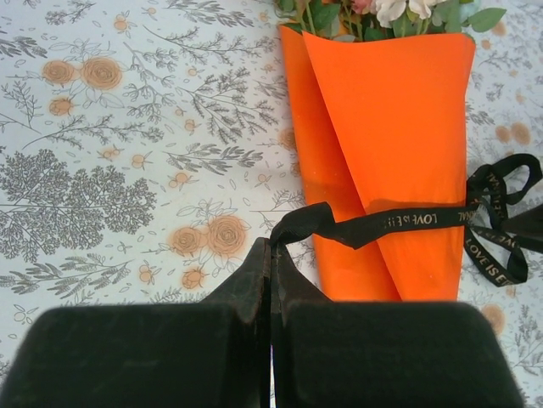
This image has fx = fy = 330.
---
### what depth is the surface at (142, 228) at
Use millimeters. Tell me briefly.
I'd say 332 mm.

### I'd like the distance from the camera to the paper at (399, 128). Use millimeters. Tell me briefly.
Looks like 391 mm.

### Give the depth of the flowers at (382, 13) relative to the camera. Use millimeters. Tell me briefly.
The depth is 419 mm.

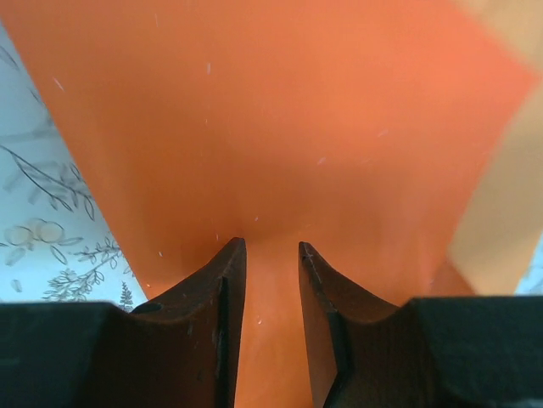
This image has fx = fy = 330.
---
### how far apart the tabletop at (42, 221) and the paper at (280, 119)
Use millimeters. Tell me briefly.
My estimate is 115 mm.

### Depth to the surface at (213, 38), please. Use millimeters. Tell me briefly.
Maybe 142 mm.

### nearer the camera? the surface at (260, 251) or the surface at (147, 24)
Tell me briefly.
The surface at (147, 24), it seems.

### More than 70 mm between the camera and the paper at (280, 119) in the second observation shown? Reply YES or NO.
YES

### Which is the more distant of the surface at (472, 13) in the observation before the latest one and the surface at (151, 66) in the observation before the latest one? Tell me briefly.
The surface at (472, 13) in the observation before the latest one, I'd say.

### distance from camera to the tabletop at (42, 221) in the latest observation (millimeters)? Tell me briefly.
The camera is 133 mm from the tabletop at (42, 221) in the latest observation.

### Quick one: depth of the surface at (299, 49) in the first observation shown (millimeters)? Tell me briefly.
Approximately 400 mm.

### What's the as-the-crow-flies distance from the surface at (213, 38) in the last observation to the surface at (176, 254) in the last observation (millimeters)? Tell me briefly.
About 103 mm.

